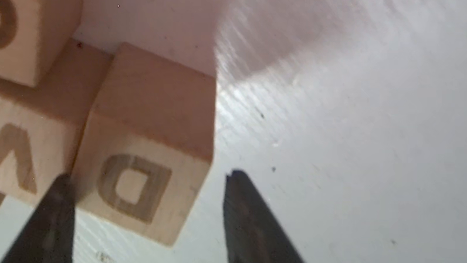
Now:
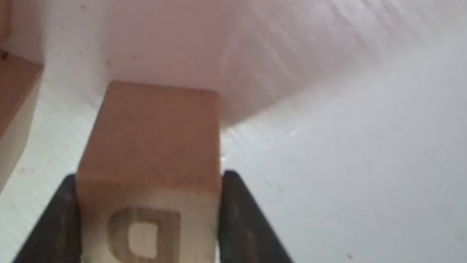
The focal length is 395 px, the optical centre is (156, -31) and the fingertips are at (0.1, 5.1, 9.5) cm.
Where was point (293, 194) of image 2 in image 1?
[342, 180]
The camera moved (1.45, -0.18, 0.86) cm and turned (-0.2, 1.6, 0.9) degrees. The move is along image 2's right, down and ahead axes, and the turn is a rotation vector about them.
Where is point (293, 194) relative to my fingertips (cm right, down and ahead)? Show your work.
Same point in image 1: (342, 180)
Lens distortion: small
With the camera's turn undone = (342, 180) rotated by (0.2, -1.6, -0.9) degrees = (332, 173)
Parallax in x = 332 − 293 = 39 px
Pixels from centre = 332 − 156 = 176 px
Depth = (focal length × move right − pixels from centre × move ahead) ÷ parallax = (395 × 1.45 − 176 × 0.86) ÷ 39 = (572.75 − 151.36) ÷ 39 = 421.39 ÷ 39 = 10.8 cm
Right of the camera ≈ 3.8 cm
Down from the camera ≈ 5.7 cm
Offset = (right, down, depth) − fingertips = (3.8, 5.7, 10.8) − (0.1, 5.1, 9.5) = (3.7, 0.6, 1.3) cm
Between the fingers? maybe
